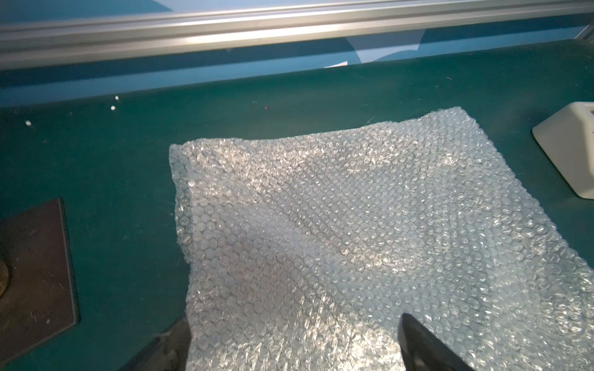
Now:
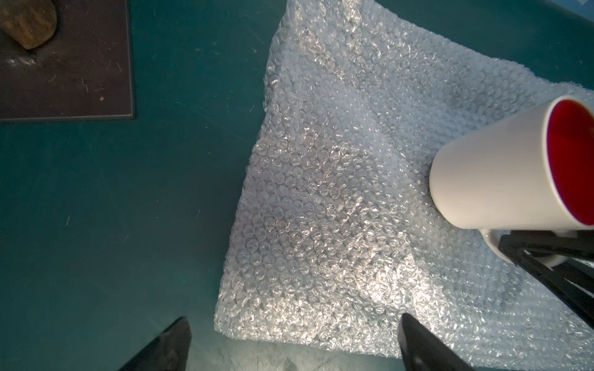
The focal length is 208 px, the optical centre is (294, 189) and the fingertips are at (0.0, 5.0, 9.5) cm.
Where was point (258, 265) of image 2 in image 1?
out of view
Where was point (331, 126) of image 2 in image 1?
[247, 247]
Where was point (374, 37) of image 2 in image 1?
[260, 162]
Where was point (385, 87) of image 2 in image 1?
[286, 189]
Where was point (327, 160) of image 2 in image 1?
[253, 278]
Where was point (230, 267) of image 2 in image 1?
out of view
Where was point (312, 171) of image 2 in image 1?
[244, 293]
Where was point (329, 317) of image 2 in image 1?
out of view
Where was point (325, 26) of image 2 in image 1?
[216, 178]
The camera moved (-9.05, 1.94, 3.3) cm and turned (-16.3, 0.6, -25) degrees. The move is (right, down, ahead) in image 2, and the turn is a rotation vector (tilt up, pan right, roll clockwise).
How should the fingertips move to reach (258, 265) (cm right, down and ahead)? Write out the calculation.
In image 1: out of view, so can't triangulate
Estimated depth ≈ 15.3 cm
Right of the camera ≈ -2.7 cm
Down from the camera ≈ 5.2 cm
Offset = (right, down, depth) - fingertips = (-2.7, 5.2, 15.3) - (0.0, 5.0, 9.5) = (-2.7, 0.2, 5.8) cm
Between the fingers? no
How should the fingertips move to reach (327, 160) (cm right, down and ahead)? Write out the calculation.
In image 1: (253, 278)
Lens distortion: small
With the camera's turn undone = (253, 278) rotated by (16.3, -0.6, 25) degrees = (234, 192)
Disparity in x = 234 - 327 = -93 px
Pixels from centre = 234 - 294 = -60 px
Depth = (focal length * move right - pixels from centre * move ahead) / disparity = (208 * (-9.05) - (-60) * 3.3) / (-93) = (-1882.4 - (-198)) / (-93) = -1684.4 / (-93) = 18.1 cm
Right of the camera = (x - centre x) * depth / focal length = (327 - 294) * 18.1 / 208 = 2.9 cm
Down from the camera = (y - centre y) * depth / focal length = (160 - 189) * 18.1 / 208 = -2.5 cm
Offset = (right, down, depth) - fingertips = (2.9, -2.5, 18.1) - (0.0, 5.0, 9.5) = (2.9, -7.5, 8.6) cm
Between the fingers? no
